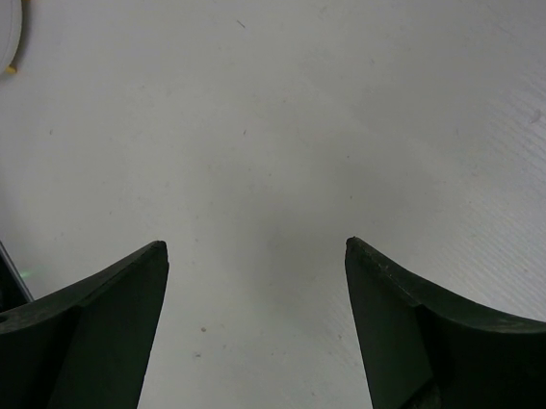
**How far from the point at (441, 244) is the point at (442, 240), in mm?**
3 millimetres.

**Is the point at (83, 231) nearer than 810 millimetres to the camera or not?
Options: No | Yes**
Yes

**I'd like the distance from the camera to the point at (128, 195).
Options: 691 millimetres | 364 millimetres**
364 millimetres

**Give me the depth of the point at (52, 67).
Options: 728 millimetres | 410 millimetres | 1294 millimetres**
410 millimetres

**How far is the point at (52, 67) from the point at (83, 231)?
Options: 183 millimetres | 371 millimetres | 1515 millimetres | 750 millimetres**
183 millimetres

